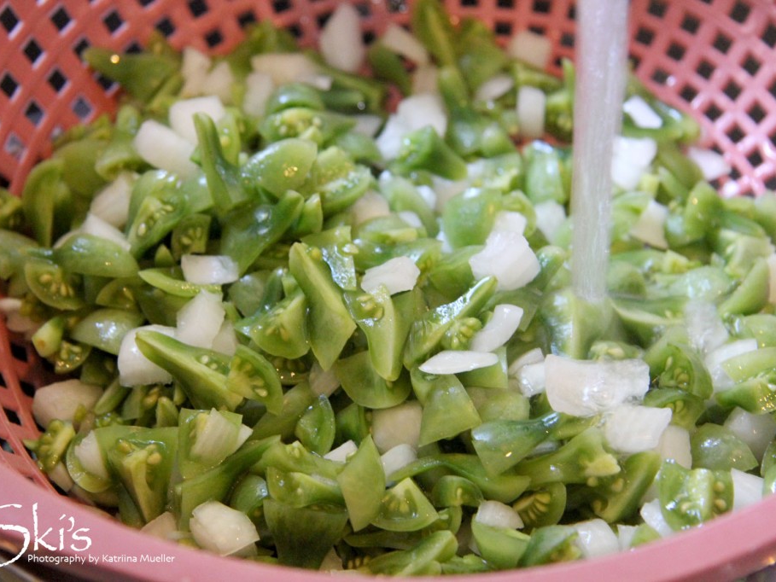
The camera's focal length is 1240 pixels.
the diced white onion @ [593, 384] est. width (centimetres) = 1.3
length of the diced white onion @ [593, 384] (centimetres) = 2.5
